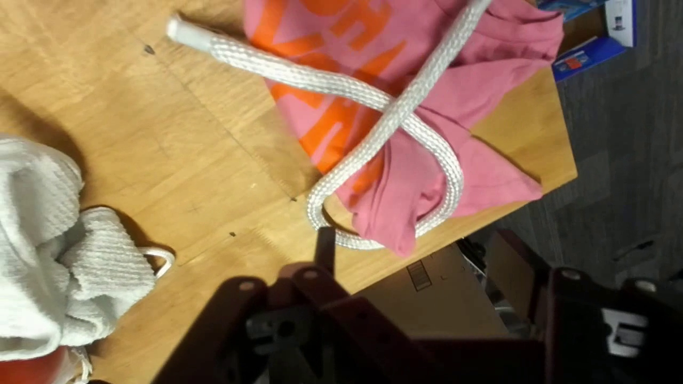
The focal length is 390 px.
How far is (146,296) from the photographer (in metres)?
0.378

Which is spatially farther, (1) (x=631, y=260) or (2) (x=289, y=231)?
(1) (x=631, y=260)

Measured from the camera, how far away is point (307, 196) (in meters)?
0.340

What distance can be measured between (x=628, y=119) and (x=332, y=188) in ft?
5.263

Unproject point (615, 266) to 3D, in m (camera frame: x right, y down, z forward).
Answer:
(1.411, 0.377, 2.030)

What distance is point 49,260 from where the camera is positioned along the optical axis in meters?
0.269

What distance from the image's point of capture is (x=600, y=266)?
2.003m

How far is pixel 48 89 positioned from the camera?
25.1cm

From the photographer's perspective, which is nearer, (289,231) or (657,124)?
(289,231)

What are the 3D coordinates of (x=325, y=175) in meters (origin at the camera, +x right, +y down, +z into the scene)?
(-0.014, -0.015, 0.305)

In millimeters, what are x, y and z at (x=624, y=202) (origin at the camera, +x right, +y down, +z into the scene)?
(1249, 36, 1742)

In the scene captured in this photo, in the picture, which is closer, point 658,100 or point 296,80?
point 296,80

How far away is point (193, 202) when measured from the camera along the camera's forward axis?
32.2 cm

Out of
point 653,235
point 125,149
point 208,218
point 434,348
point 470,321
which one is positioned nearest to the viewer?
point 434,348

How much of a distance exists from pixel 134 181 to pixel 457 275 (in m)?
0.719

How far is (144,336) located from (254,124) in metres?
0.277

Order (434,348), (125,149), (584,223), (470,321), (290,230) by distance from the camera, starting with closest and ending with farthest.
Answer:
(434,348) < (125,149) < (290,230) < (470,321) < (584,223)

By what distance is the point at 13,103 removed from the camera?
0.252m

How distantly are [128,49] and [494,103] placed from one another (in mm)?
256

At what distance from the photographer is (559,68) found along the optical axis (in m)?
1.135

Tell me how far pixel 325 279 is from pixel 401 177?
16.6 cm

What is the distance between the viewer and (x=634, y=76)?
1.359 m

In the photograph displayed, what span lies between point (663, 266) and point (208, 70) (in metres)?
2.612
